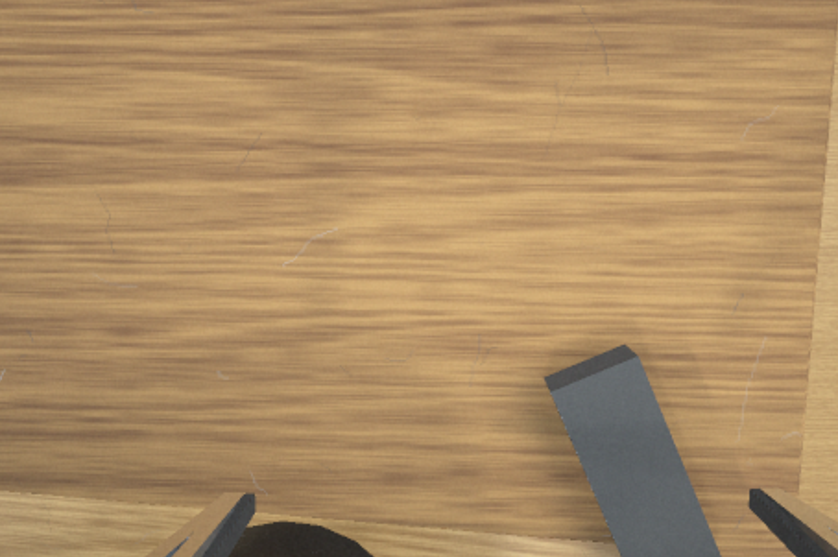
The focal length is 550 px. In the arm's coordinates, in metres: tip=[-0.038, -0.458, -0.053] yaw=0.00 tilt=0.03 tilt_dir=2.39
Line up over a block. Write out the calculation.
Block: at (637, 478)
Where the gripper would land: (492, 424)
Offset right in the picture ≈ 0.036 m
Offset up in the picture ≈ -0.010 m
Picture right, in the arm's axes = (cos(yaw), sin(yaw)) = (cos(0.00), sin(0.00)) = (1.000, 0.000)
Picture up, in the arm's axes = (-sin(yaw), cos(yaw)) = (0.000, 1.000)
Move = offset right × picture right + offset up × picture up = 0.036 × (1.000, 0.000) + (-0.010) × (0.000, 1.000) = (0.036, -0.010) m
Goal = tip + move = (-0.038, -0.458) + (0.036, -0.010) = (-0.002, -0.468) m
Distance to move = √(0.036² + (-0.010)²) = 0.037 m
Lined up before moving (within 0.02 m)? 0.037 ≥ 0.02, so no
